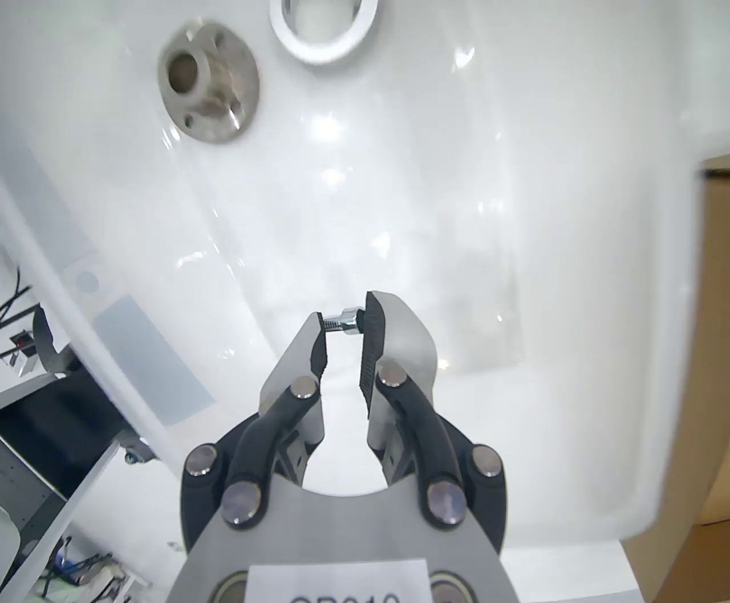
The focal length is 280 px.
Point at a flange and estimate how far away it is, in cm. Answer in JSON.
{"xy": [207, 89], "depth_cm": 14.0}
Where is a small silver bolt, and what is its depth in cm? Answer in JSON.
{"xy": [345, 325], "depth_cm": 11.5}
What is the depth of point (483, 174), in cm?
14.4
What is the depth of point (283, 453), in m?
0.073
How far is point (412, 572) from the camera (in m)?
0.047
